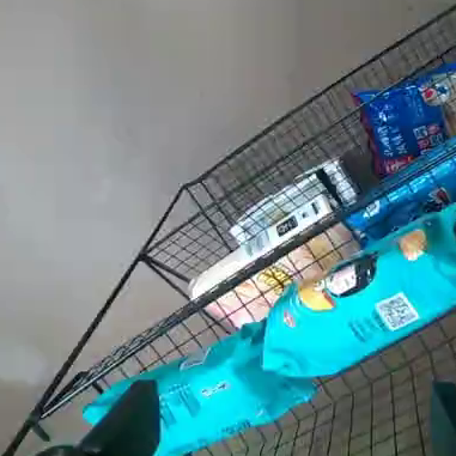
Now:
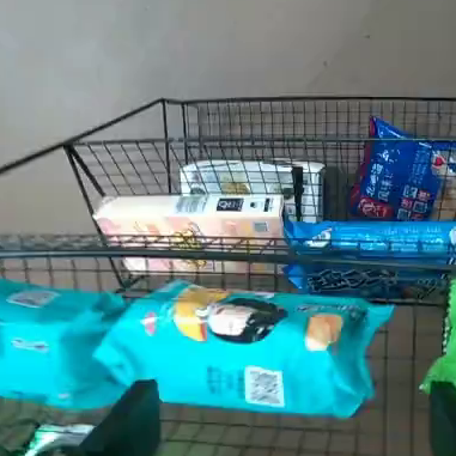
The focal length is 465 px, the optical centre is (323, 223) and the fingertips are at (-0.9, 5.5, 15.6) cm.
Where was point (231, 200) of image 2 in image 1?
[286, 222]
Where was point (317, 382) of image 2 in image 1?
[431, 279]
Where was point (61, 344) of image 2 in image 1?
[236, 374]
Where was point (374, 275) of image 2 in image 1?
[430, 204]
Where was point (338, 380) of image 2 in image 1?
[445, 268]
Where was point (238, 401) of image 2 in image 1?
[386, 335]
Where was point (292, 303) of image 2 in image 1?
[380, 244]
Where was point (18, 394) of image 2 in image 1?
[228, 430]
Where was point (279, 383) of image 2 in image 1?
[405, 301]
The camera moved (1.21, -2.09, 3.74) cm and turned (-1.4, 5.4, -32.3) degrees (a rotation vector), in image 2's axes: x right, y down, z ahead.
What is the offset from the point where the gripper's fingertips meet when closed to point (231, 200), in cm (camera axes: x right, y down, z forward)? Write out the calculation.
In image 1: (286, 222)
Lens distortion: small
With the camera's turn undone = (286, 222) rotated by (1.4, -5.4, 32.3) degrees = (253, 179)
Parallax in x = 253 − 231 = 22 px
Pixels from centre = 253 − 323 = -70 px
Depth = (focal length × move right − pixels from centre × move ahead) / parallax = (465 × 1.21 − (-70) × 3.74) / 22 = (562.65 − (-261.8)) / 22 = 824.45 / 22 = 37.5 cm
Right of the camera = (x − centre x) × depth / focal length = (231 − 323) × 37.5 / 465 = -7.4 cm
Down from the camera = (y − centre y) × depth / focal length = (200 − 223) × 37.5 / 465 = -1.9 cm
From the fingertips = (right, down, depth) − fingertips = (-7.4, -1.9, 37.5) − (-0.9, 5.5, 15.6) = (-6.5, -7.4, 21.9) cm
Between the fingers? no
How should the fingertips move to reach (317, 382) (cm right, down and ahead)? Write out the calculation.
In image 1: (431, 279)
Lens distortion: small
With the camera's turn undone = (431, 279) rotated by (1.4, -5.4, 32.3) degrees = (345, 304)
Parallax in y = 304 − 382 = -78 px
Pixels from centre = 304 − 223 = 81 px
Depth = (focal length × move down − pixels from centre × move ahead) / parallax = (465 × (-2.09) − 81 × 3.74) / (-78) = (-971.85 − 302.94) / (-78) = -1274.79 / (-78) = 16.3 cm
Right of the camera = (x − centre x) × depth / focal length = (317 − 323) × 16.3 / 465 = -0.2 cm
Down from the camera = (y − centre y) × depth / focal length = (382 − 223) × 16.3 / 465 = 5.6 cm
From the fingertips = (right, down, depth) − fingertips = (-0.2, 5.6, 16.3) − (-0.9, 5.5, 15.6) = (0.7, 0.1, 0.7) cm
Between the fingers? maybe
